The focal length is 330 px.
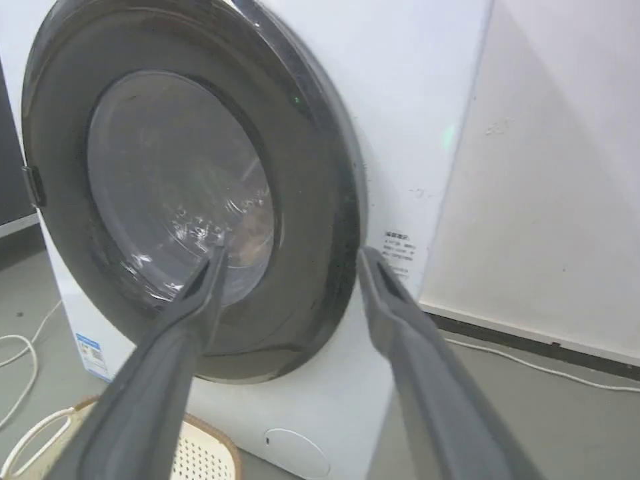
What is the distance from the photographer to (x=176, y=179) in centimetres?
42.3

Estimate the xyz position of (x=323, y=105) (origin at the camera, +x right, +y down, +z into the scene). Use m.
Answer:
(0.002, -0.105, 0.253)

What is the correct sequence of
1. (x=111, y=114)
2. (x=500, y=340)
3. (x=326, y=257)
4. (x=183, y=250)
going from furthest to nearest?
(x=500, y=340) → (x=183, y=250) → (x=111, y=114) → (x=326, y=257)

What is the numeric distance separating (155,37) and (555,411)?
1.00 meters

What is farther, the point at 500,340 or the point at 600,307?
the point at 500,340

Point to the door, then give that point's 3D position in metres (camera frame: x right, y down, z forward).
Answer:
[313,199], at (-0.007, -0.035, 0.285)

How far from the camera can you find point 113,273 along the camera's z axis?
458 millimetres

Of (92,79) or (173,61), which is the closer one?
(173,61)

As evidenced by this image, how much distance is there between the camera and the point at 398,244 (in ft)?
1.05

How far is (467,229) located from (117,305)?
771mm

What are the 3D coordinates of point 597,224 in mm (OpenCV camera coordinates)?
(595, -34, 747)

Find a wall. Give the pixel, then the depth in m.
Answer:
[579, 167], 0.714 m

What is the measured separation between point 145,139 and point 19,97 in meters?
0.22

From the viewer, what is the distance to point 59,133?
393 millimetres

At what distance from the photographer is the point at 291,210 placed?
30.3 cm

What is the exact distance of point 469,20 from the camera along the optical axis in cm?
24.0

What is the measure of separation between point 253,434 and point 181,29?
1.882ft

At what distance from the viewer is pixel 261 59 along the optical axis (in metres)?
0.26

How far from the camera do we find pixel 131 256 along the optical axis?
476 mm
